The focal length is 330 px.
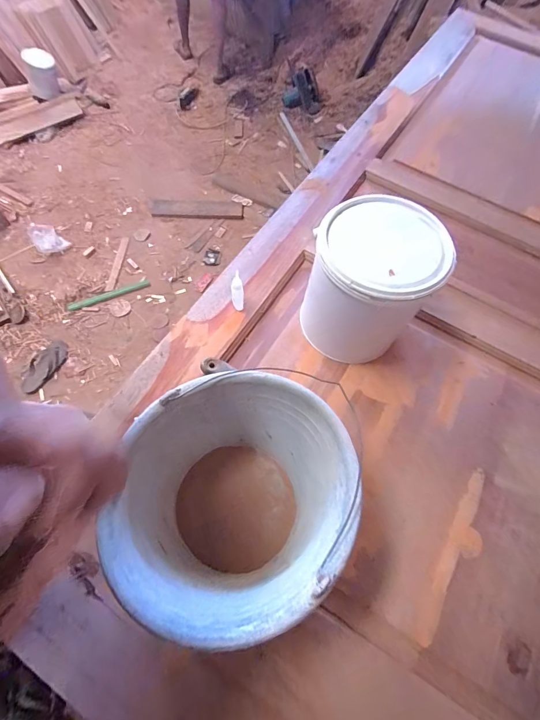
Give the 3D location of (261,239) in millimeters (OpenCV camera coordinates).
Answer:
(-18, -242, 672)

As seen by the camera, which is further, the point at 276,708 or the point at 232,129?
the point at 232,129

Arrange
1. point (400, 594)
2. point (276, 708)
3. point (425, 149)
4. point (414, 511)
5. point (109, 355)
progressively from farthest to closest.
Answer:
point (109, 355), point (425, 149), point (414, 511), point (400, 594), point (276, 708)

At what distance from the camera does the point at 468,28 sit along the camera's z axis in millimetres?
1163

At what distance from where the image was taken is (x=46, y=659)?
37.2 cm

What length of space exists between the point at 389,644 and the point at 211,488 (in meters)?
0.29

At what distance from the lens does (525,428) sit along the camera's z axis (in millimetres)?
554

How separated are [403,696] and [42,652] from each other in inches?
16.19

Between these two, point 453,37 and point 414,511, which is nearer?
point 414,511

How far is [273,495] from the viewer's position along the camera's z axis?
18.41 inches

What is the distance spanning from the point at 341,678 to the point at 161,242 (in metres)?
1.94

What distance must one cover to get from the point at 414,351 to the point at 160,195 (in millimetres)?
1996

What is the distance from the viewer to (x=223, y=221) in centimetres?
195.4

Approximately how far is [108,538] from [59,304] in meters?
1.69

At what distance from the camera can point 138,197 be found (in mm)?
2032

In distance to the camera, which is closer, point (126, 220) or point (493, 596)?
point (493, 596)

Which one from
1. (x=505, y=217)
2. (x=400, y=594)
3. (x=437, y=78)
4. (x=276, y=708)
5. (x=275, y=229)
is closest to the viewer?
(x=276, y=708)

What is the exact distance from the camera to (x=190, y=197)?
6.766 feet

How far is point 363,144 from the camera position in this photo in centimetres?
85.2

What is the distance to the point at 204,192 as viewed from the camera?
2090 mm

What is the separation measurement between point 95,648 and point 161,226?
76.86 inches

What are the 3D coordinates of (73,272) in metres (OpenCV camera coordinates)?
(-1.050, -0.467, 1.787)

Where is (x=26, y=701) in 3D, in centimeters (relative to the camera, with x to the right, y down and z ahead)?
(-28.9, 40.4, 39.6)
